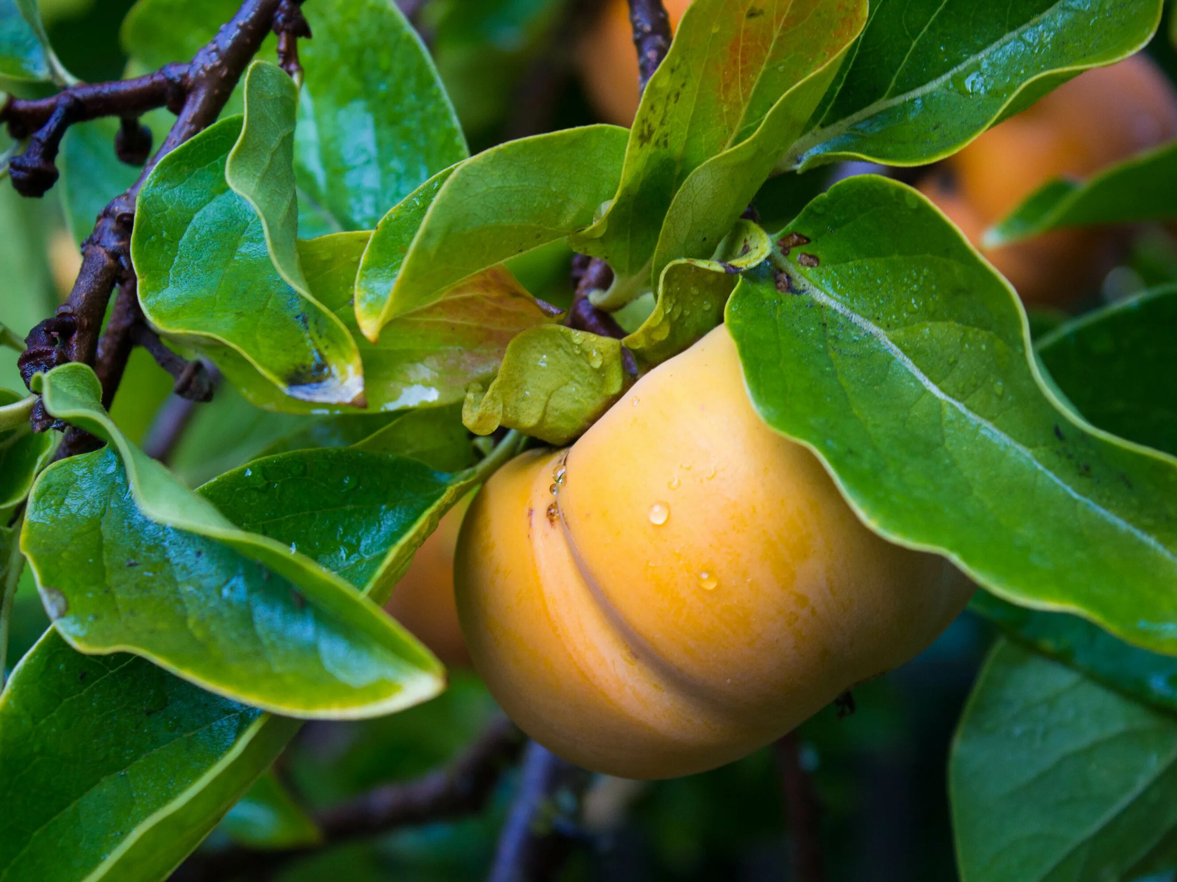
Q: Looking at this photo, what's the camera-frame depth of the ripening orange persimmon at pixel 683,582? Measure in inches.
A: The depth is 8.6 in.
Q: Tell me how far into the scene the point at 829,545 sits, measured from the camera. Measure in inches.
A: It's 8.5 in away.
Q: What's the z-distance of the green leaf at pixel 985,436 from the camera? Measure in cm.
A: The green leaf at pixel 985,436 sits about 20.9 cm away.
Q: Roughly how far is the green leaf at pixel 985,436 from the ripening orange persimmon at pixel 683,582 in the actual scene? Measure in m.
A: My estimate is 0.045 m.
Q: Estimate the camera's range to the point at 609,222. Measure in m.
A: 0.227 m from the camera.
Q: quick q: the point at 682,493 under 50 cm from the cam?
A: Yes
